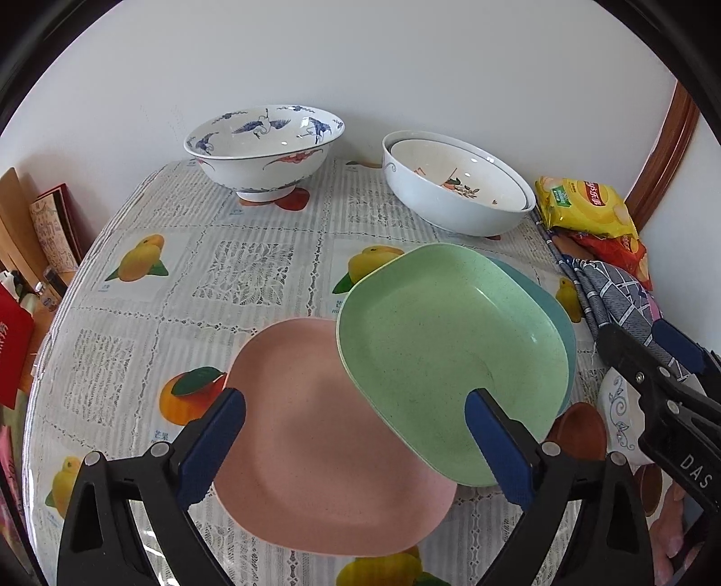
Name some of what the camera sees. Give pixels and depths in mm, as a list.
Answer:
- blue-patterned bowl [266, 149]: 309 mm
- bench [253, 271]: 228 mm
- green plate [451, 356]: 170 mm
- nested white bowls [455, 185]: 342 mm
- pink plate [316, 442]: 157 mm

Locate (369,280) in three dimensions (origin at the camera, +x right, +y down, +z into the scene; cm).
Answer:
(0.8, -1.9, 16.1)

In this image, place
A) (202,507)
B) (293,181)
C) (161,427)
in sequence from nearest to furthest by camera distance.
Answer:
(202,507) < (161,427) < (293,181)

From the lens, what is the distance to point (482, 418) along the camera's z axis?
9.0 cm

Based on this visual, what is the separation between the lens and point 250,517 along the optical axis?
114 millimetres

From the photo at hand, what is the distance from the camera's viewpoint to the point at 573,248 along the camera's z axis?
1.073ft

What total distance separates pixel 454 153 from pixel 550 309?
10.05 inches

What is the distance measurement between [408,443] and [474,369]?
0.08 metres

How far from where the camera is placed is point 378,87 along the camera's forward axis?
0.29 metres

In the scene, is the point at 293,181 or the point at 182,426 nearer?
the point at 182,426

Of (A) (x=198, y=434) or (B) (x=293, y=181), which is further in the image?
(B) (x=293, y=181)

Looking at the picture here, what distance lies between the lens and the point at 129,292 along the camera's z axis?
197 millimetres

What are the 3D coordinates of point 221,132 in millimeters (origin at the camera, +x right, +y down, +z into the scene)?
(-171, -230, 267)

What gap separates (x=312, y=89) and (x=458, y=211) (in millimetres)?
269

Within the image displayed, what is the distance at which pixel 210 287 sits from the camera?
0.21m

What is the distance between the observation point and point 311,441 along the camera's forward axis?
15.7 centimetres

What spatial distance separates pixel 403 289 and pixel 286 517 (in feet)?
0.53

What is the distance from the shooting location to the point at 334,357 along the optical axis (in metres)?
0.18
